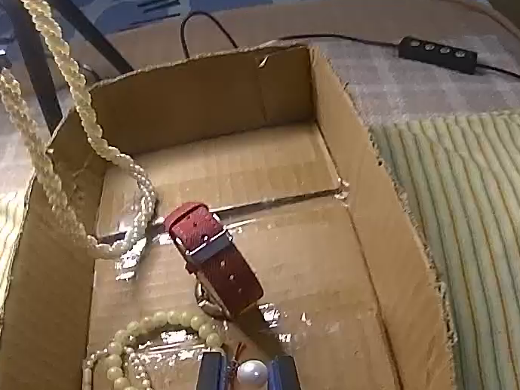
Along the image's vertical axis, the single pearl is displaced from the cardboard box seen at (395,204) in this direction: down.
The single pearl seen at (253,373) reaches the red watch seen at (213,256) after moving, by the camera's directions, 2 cm left, 5 cm up and 1 cm back.
Moving the single pearl over to the cardboard box seen at (395,204) requires a horizontal shift in the frame to the right.
